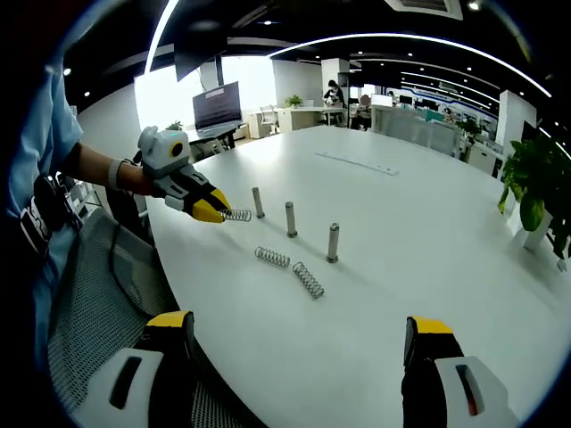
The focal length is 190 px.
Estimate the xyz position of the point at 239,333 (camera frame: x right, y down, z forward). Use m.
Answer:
(-0.061, 0.118, 0.181)

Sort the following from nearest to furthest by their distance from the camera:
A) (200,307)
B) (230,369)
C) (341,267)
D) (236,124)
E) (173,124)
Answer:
(230,369)
(200,307)
(341,267)
(236,124)
(173,124)

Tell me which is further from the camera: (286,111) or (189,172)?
(286,111)

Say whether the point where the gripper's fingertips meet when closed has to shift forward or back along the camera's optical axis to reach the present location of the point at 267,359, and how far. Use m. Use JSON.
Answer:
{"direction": "forward", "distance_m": 0.031}

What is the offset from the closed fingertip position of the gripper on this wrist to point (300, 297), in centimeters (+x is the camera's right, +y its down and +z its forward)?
(0.3, 2.2, 8.9)

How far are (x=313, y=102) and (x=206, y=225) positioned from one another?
15.526 feet

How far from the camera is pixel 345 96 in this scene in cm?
331.4

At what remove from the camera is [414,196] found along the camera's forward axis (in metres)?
0.38

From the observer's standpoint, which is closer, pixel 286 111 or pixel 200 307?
pixel 200 307

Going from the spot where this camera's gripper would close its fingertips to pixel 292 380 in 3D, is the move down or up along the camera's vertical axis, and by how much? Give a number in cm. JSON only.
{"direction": "down", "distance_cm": 8.5}

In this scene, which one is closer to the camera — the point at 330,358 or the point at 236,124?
the point at 330,358

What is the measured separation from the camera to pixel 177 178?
0.848 feet

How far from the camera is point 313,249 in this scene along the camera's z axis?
0.911 ft

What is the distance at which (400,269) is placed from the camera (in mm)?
230

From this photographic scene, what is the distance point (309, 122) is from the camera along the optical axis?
359.9 centimetres

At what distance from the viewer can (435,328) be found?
68 mm

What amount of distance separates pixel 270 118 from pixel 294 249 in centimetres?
440.4

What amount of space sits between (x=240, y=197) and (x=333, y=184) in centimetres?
22.1

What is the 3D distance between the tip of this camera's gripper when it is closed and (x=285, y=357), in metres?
0.08

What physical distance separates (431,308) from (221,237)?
1.110 ft

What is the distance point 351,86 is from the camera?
2.67m

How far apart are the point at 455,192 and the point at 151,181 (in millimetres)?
717

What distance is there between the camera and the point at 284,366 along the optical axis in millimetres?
149

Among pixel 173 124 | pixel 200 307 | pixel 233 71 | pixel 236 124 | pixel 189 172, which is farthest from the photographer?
pixel 233 71

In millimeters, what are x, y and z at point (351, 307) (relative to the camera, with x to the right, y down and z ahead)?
(67, 93, 198)

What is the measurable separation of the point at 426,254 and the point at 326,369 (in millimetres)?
224

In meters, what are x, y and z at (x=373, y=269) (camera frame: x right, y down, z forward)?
(0.107, 0.058, 0.237)
